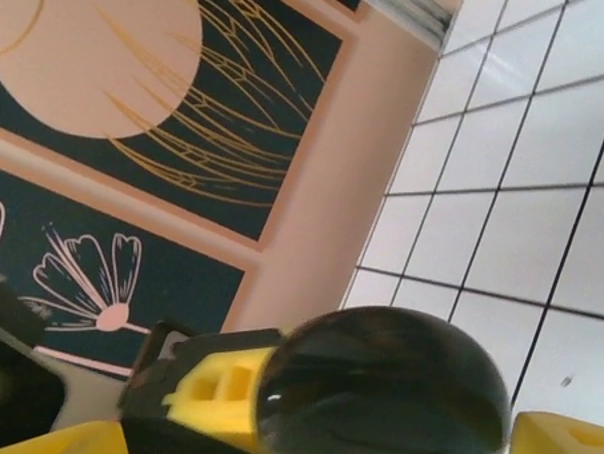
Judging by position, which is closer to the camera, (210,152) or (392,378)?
(392,378)

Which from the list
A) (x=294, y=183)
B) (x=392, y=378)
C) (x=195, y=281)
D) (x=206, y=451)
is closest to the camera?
(x=392, y=378)

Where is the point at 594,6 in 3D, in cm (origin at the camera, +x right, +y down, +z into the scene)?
(26.9, -20.3, 48.9)

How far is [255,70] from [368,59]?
0.562ft

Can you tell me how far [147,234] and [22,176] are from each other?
0.155 meters

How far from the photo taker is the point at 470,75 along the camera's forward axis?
0.628 metres

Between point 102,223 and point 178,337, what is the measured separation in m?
0.498

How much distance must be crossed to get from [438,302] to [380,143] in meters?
0.325

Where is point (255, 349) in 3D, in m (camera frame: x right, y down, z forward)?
(-0.012, 0.033, 0.140)

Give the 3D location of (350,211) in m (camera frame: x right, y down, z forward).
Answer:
(0.068, -0.021, 0.752)

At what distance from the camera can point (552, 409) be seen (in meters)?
0.355

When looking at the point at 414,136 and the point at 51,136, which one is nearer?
the point at 51,136

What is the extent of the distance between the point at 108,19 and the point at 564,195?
0.543 meters

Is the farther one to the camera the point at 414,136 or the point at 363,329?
the point at 414,136

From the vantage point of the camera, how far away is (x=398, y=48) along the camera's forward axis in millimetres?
782

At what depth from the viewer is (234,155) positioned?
2.292ft

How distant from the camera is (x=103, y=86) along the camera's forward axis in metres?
0.640

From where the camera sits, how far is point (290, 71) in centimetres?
72.5

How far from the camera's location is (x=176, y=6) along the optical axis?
670 millimetres

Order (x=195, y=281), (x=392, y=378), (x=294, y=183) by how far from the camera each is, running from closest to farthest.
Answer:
1. (x=392, y=378)
2. (x=195, y=281)
3. (x=294, y=183)

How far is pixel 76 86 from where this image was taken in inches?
24.75

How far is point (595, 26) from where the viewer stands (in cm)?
47.6

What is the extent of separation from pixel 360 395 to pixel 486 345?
1.251 ft
